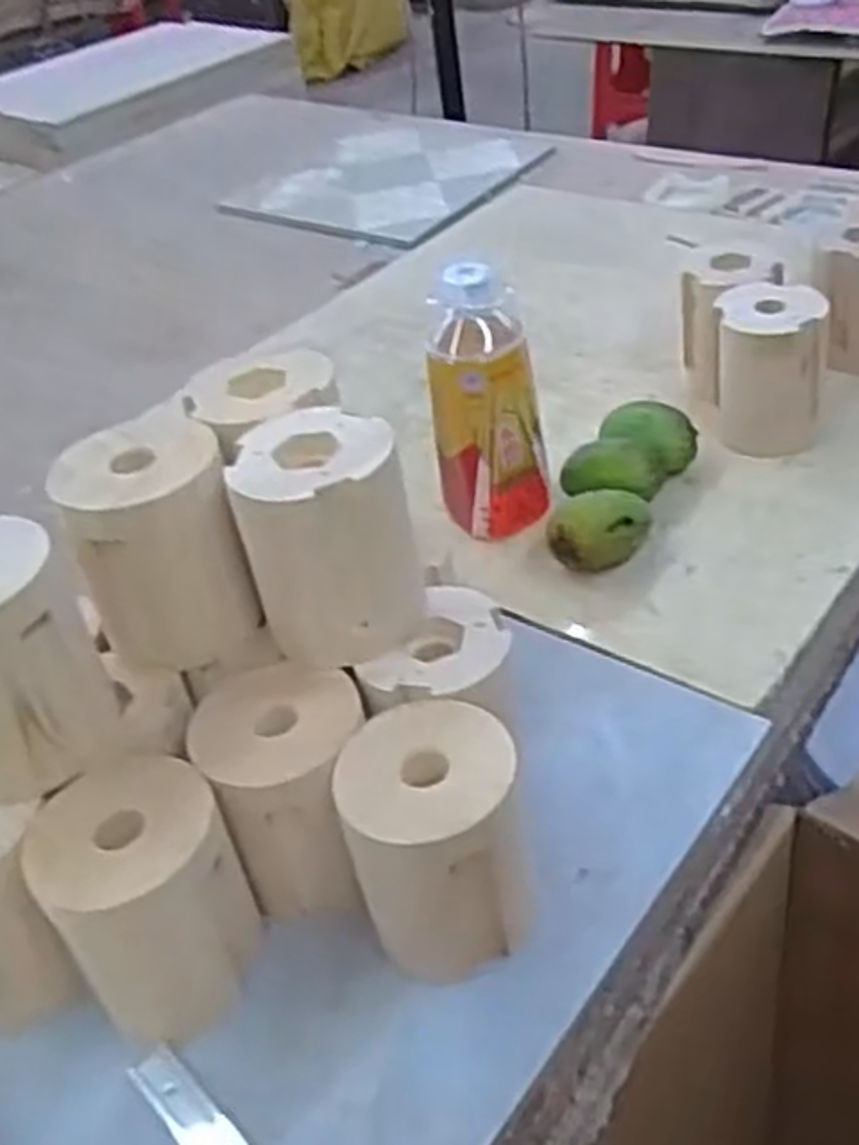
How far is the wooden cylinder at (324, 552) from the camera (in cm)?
54.6
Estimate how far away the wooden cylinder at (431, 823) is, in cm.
50.9
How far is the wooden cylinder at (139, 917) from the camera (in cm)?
50.1
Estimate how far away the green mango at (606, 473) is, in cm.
77.7
